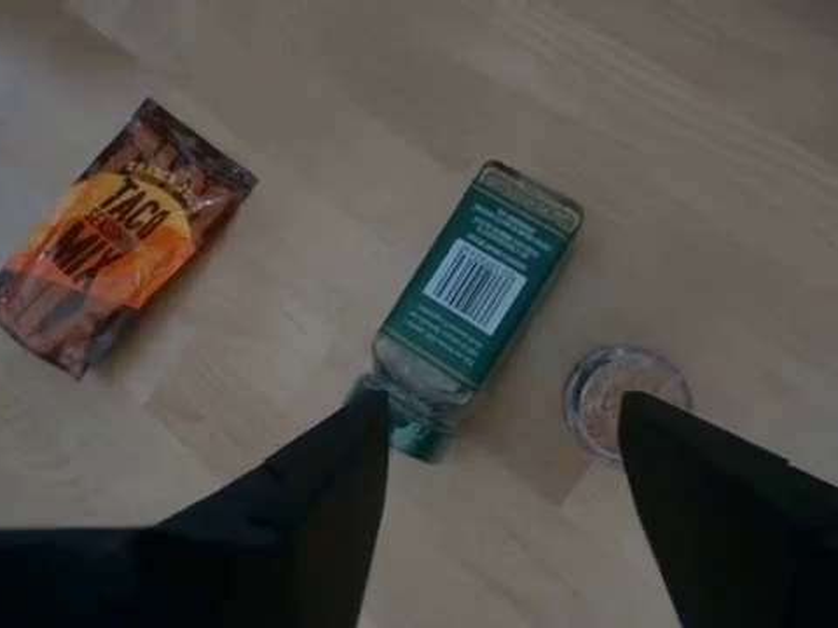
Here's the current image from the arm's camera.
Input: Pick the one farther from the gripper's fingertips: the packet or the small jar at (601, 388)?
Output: the packet
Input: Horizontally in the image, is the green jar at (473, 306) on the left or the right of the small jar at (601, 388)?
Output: left
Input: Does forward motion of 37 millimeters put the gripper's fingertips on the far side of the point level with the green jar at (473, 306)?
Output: no
